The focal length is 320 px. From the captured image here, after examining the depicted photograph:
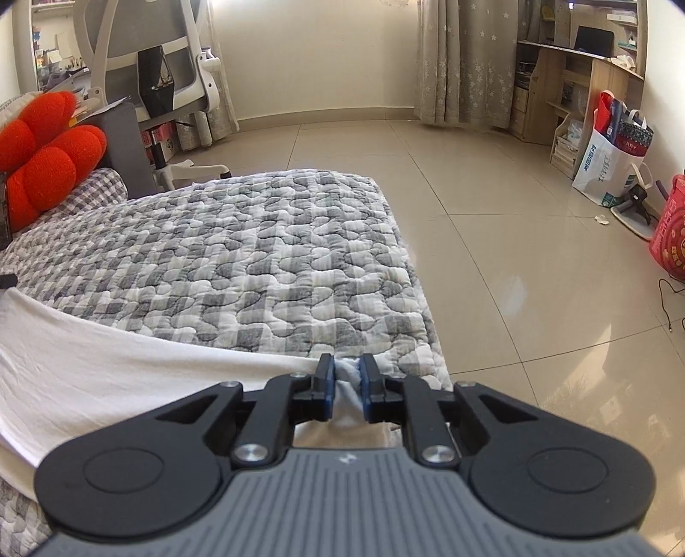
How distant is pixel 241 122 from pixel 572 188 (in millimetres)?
2096

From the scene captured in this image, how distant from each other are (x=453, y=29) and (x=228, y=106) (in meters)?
1.512

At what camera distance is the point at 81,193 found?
0.527 metres

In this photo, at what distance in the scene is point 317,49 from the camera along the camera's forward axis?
5.495 feet

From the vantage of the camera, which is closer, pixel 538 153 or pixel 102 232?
pixel 102 232

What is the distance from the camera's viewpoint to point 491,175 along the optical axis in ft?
4.286

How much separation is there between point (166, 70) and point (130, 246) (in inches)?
37.48

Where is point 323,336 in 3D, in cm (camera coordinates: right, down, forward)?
(-1.2, 3.1, 18.6)

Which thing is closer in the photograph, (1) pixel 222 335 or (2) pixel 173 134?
(1) pixel 222 335

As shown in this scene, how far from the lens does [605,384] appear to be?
0.524 metres

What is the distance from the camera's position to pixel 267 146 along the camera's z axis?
1671mm

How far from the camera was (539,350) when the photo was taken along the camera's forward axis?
2.035 feet

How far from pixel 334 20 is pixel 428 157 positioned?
3.910 feet

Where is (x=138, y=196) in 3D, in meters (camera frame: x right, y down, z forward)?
(-0.624, -0.267, 0.790)

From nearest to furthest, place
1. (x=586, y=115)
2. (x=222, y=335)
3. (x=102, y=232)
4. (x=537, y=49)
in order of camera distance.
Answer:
(x=222, y=335) < (x=102, y=232) < (x=586, y=115) < (x=537, y=49)

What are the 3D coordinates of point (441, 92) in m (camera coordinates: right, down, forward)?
(0.605, -1.195, 1.663)

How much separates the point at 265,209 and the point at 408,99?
207.6 centimetres

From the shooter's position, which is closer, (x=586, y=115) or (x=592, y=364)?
(x=592, y=364)

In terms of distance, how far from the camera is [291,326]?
194mm

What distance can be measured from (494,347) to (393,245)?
1.705 feet

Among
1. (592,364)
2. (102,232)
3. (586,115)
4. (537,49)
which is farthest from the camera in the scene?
(537,49)

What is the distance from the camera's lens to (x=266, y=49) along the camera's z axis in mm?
1645

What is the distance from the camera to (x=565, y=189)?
1237mm
